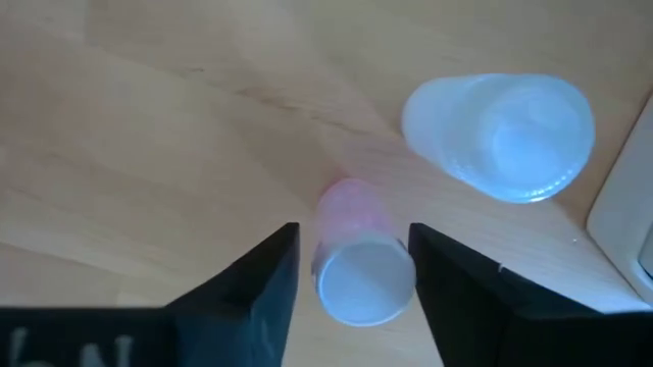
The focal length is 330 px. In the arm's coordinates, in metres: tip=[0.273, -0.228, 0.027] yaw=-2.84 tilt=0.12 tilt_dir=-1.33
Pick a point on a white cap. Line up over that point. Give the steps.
White cap: pixel (365, 281)
Spot straight below the gripper: (357, 236)
Error right in the picture ≈ 0.000 m
Error up in the picture ≈ -0.002 m
Picture right, in the arm's axes = (cos(yaw), sin(yaw)) = (cos(-2.84), sin(-2.84)) = (-0.955, -0.297)
Picture up, in the arm's axes = (-sin(yaw), cos(yaw)) = (0.297, -0.955)
Move = error right · picture right + error up · picture up = 0.000 · (-0.955, -0.297) + (-0.002) · (0.297, -0.955) = (-0.001, 0.002) m
Target = tip + move = (0.273, -0.228) + (-0.001, 0.002) = (0.272, -0.226) m
Distance to move = √((-0.001)² + 0.002²) = 0.002 m
Lined up to begin with (within 0.02 m)? 0.002 < 0.02, so yes
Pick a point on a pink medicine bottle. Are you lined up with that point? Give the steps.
Pink medicine bottle: pixel (355, 262)
Spot straight below the gripper: (357, 236)
Error right in the picture ≈ -0.002 m
Error up in the picture ≈ 0.003 m
Picture right, in the arm's axes = (cos(yaw), sin(yaw)) = (cos(-2.84), sin(-2.84)) = (-0.955, -0.297)
Picture up, in the arm's axes = (-sin(yaw), cos(yaw)) = (0.297, -0.955)
Move = error right · picture right + error up · picture up = -0.002 · (-0.955, -0.297) + 0.003 · (0.297, -0.955) = (0.003, -0.002) m
Target = tip + move = (0.273, -0.228) + (0.003, -0.002) = (0.276, -0.230) m
Distance to move = √(0.003² + (-0.002)²) = 0.004 m
Lined up (within 0.02 m)? 0.004 < 0.02, so yes
